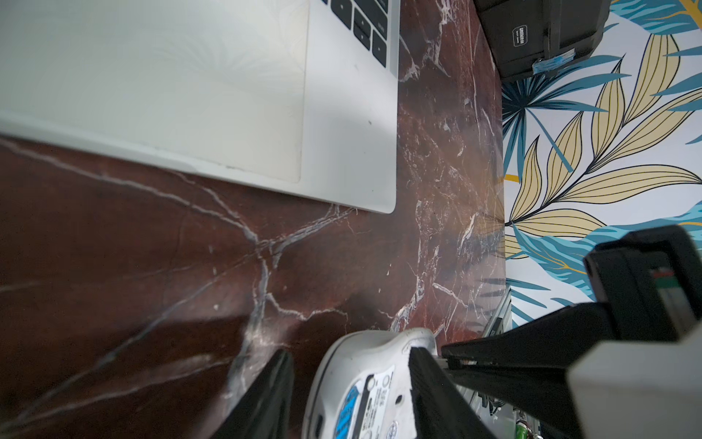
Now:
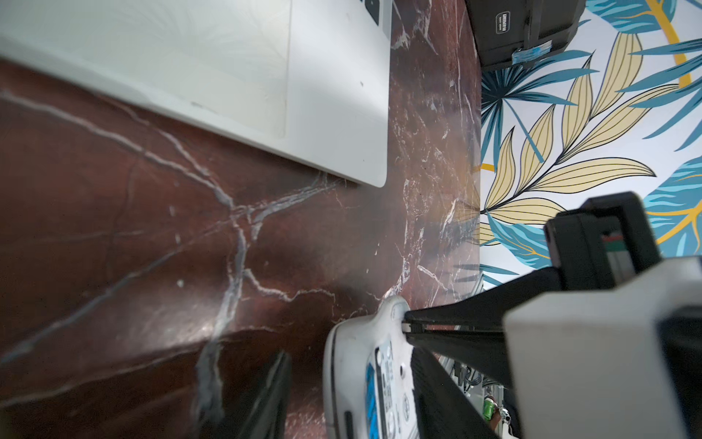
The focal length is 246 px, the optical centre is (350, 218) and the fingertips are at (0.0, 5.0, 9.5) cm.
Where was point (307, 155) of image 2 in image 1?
[320, 194]
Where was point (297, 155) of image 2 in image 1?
[311, 195]
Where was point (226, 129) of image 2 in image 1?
[252, 182]
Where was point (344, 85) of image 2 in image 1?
[353, 126]
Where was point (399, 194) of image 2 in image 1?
[411, 216]
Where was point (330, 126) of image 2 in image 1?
[340, 165]
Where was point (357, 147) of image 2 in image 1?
[366, 179]
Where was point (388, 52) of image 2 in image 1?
[396, 86]
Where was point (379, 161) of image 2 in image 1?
[388, 189]
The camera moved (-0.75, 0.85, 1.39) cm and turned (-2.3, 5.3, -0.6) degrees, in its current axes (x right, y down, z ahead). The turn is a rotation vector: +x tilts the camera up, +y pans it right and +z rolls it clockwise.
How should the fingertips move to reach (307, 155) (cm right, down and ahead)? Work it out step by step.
Same point in image 1: (320, 194)
Lens distortion: small, but non-square pixels can throw off triangulation
Estimated depth ≈ 10.4 cm
Right of the camera ≈ -1.8 cm
Down from the camera ≈ -2.5 cm
Offset = (right, down, depth) − fingertips = (-1.8, -2.5, 10.4) − (0.0, 5.0, 9.5) = (-1.8, -7.5, 0.9) cm
Is that point where the fingertips would close? no
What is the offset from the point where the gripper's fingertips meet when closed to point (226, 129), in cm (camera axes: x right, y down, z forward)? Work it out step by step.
Same point in image 1: (252, 182)
Lens distortion: small, but non-square pixels can throw off triangulation
Estimated depth ≈ 7.6 cm
Right of the camera = (x − centre x) × depth ÷ focal length = (226 − 350) × 7.6 ÷ 246 = -3.8 cm
Down from the camera = (y − centre y) × depth ÷ focal length = (129 − 218) × 7.6 ÷ 246 = -2.7 cm
Offset = (right, down, depth) − fingertips = (-3.8, -2.7, 7.6) − (0.0, 5.0, 9.5) = (-3.8, -7.7, -1.9) cm
Is that point where the fingertips would close? no
